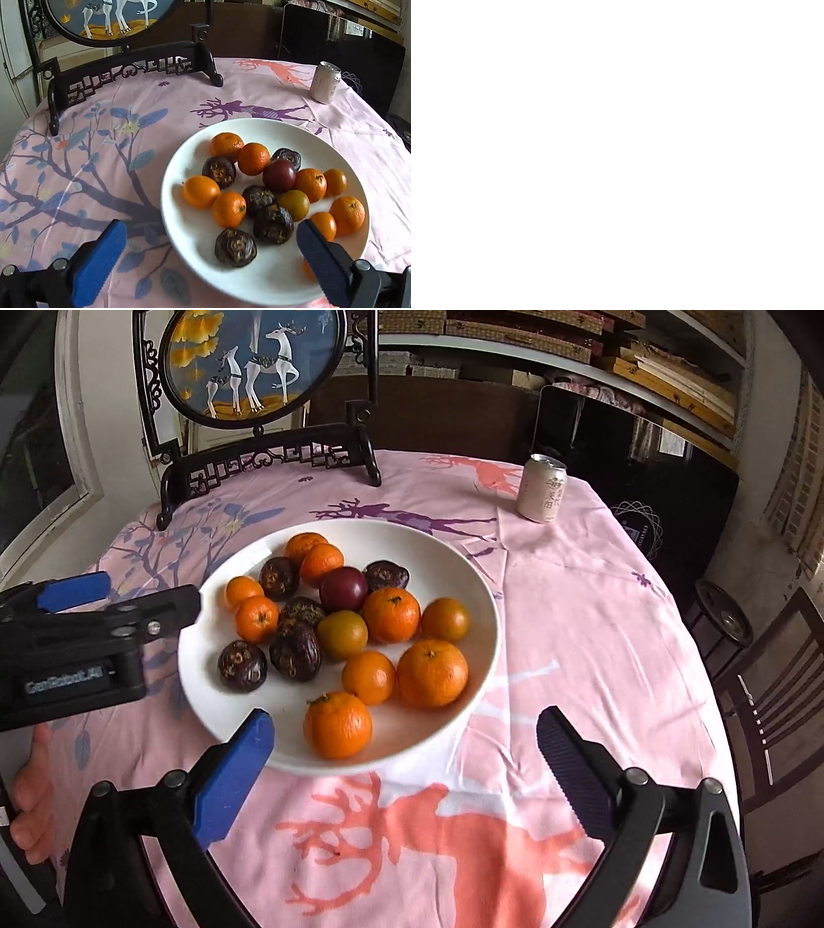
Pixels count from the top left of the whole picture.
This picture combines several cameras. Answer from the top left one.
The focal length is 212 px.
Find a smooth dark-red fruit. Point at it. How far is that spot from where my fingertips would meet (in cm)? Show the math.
Where the fingertips would meet: at (210, 214), depth ≈ 13.1 cm
Smooth dark-red fruit: at (278, 174), depth ≈ 22.3 cm
Ahead = object depth − fingertip depth = 22.3 − 13.1 = 9.2 cm
Right of the fingertips ≈ 7.4 cm
Down from the fingertips ≈ -1.9 cm
Distance = √(ahead² + right² + down²) = √(9.2² + 7.4² + (-1.9)²) = 12.0 cm
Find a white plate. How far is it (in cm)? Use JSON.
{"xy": [183, 251], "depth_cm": 17.0}
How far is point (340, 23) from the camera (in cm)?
81.0
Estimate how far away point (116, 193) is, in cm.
24.8
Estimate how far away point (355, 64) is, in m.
0.95
